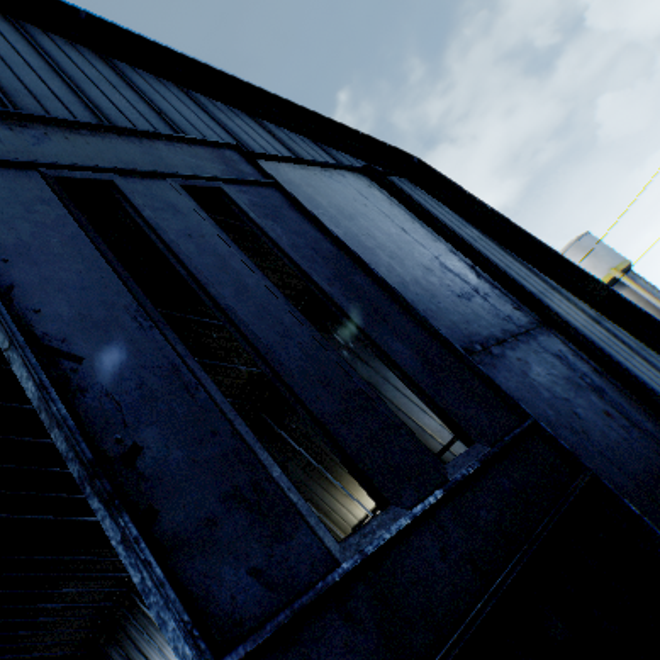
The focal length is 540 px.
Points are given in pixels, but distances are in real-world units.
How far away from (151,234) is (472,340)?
172 inches

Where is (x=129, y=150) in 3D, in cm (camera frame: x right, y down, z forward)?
(-236, -212, 614)

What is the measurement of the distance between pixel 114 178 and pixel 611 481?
6.25 meters

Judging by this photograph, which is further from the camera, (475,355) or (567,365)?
(567,365)

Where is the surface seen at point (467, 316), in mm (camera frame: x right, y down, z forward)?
(1863, -187, 7970)

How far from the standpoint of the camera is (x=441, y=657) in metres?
3.17

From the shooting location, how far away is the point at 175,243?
5.10 m

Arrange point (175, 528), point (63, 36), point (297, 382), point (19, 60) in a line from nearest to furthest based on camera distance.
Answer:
point (175, 528) < point (297, 382) < point (19, 60) < point (63, 36)

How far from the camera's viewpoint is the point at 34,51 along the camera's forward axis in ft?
24.2

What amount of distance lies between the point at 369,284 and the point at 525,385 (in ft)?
7.67

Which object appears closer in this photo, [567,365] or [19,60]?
[19,60]

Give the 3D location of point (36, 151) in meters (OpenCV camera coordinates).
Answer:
(-2.91, -1.78, 5.05)

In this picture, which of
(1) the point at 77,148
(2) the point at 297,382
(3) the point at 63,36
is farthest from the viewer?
(3) the point at 63,36

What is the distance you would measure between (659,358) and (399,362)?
7861 millimetres

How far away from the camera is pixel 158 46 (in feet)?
31.1

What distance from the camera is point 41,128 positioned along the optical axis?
5455 mm

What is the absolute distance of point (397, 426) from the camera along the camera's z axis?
4.75 meters

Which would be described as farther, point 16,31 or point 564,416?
point 16,31

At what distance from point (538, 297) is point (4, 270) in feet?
29.9

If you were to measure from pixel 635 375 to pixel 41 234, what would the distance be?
30.6ft

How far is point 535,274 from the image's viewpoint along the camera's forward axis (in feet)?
38.1

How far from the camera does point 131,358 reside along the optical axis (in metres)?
3.66

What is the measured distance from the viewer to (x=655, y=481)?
7.00m
